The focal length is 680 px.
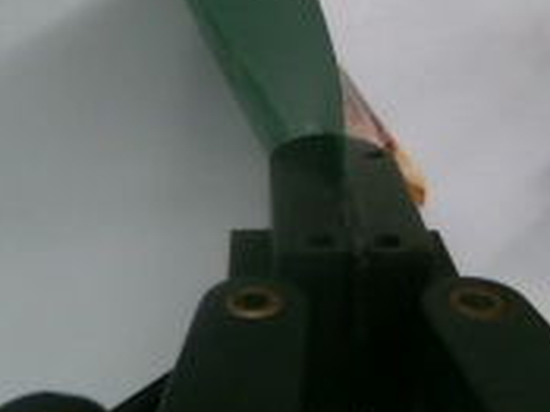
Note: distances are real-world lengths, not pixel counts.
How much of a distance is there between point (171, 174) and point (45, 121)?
0.163ft

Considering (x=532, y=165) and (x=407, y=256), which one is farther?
(x=532, y=165)

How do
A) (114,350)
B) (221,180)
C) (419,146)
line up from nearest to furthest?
(114,350) → (221,180) → (419,146)

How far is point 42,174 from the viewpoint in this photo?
0.24m

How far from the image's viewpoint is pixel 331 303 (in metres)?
0.08

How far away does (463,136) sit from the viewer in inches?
12.16

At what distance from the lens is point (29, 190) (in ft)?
0.79

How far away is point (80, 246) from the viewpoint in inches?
9.52

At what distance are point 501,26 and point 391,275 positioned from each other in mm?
284

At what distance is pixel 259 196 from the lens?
269 mm

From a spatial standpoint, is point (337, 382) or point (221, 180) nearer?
point (337, 382)

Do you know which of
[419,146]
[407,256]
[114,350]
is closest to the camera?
[407,256]

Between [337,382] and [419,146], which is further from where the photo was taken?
[419,146]

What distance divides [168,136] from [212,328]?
197mm

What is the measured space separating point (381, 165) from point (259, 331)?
0.168ft

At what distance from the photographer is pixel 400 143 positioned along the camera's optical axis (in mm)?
297

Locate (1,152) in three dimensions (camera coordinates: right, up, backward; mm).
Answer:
(-97, 19, -238)

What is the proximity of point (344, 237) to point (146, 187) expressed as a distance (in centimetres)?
17.7

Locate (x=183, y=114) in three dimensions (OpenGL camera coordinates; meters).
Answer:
(-0.036, 0.036, -0.264)

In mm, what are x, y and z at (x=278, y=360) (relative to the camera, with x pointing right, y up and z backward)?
(0, -14, -66)

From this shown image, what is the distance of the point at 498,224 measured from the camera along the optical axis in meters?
0.31

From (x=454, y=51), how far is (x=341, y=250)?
10.15 inches

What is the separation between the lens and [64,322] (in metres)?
0.23
